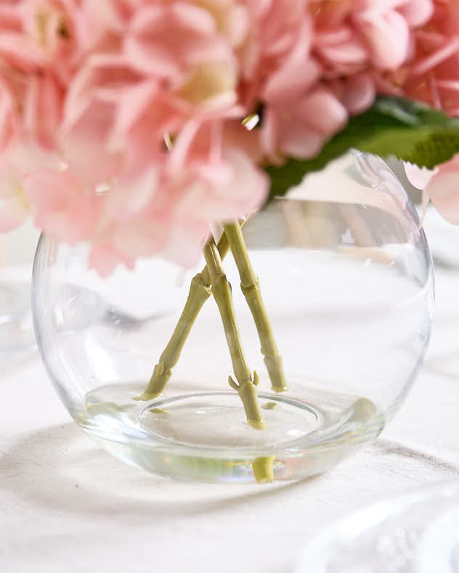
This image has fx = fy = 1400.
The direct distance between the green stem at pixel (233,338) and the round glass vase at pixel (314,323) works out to 33mm.
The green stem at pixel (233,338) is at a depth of 558mm.
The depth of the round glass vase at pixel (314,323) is 558mm.
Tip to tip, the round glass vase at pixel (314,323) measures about 154mm.
